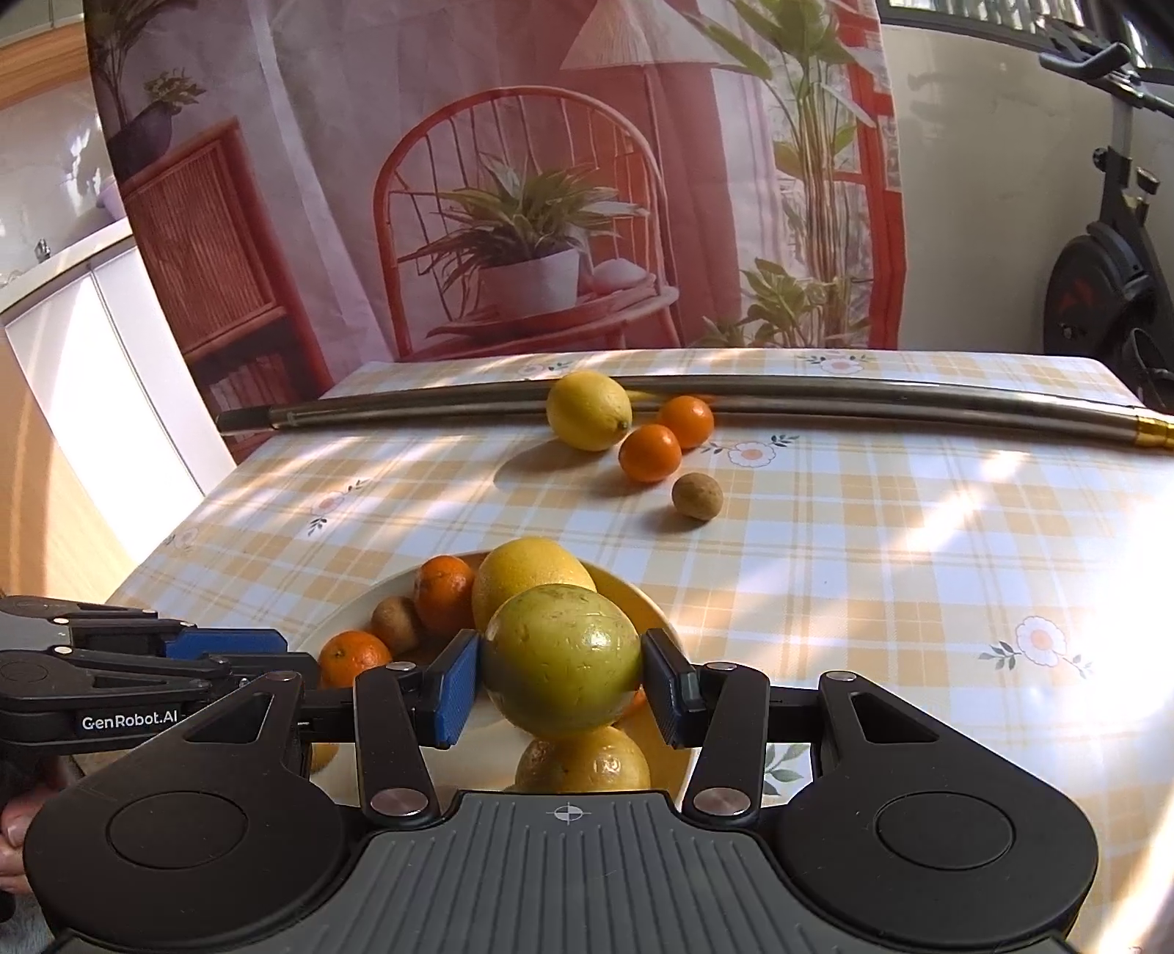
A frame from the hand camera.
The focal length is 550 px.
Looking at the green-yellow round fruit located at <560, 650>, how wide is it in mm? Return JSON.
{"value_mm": 40}
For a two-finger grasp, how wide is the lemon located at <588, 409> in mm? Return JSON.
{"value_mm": 55}
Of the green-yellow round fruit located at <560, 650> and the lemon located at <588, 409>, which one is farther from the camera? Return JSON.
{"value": "lemon"}
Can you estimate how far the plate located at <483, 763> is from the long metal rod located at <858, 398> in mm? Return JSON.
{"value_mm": 330}
